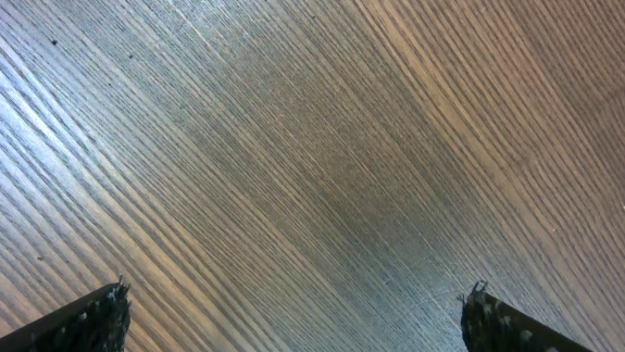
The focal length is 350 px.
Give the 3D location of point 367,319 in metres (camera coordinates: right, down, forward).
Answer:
(0.028, 0.073, 0.177)

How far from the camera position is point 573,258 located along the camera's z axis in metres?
0.17

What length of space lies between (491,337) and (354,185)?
0.289ft

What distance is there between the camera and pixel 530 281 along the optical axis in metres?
0.17

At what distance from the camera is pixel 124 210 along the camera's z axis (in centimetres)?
16.0

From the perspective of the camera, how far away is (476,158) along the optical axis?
16.1cm

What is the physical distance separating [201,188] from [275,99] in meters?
0.05

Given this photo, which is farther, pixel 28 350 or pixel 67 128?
pixel 67 128

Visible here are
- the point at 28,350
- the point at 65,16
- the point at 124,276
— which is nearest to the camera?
the point at 28,350

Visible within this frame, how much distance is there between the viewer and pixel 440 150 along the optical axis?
15.9 centimetres

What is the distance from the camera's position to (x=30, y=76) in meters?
0.15

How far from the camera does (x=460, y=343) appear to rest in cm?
18.2

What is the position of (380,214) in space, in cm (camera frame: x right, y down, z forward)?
(3.2, 1.8, 16.5)

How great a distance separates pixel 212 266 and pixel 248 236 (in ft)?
0.08

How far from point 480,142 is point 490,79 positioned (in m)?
0.03

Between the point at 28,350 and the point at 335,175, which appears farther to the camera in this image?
the point at 335,175

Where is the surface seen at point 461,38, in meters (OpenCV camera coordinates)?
(0.062, -0.057, 0.149)

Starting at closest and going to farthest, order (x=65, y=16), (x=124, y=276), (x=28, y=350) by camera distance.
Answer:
(x=28, y=350) < (x=65, y=16) < (x=124, y=276)

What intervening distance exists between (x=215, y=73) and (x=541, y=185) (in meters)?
0.15

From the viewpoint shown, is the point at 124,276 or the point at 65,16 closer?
the point at 65,16

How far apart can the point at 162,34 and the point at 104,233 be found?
0.10 metres

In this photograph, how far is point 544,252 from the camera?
0.17m

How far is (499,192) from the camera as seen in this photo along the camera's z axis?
164 mm
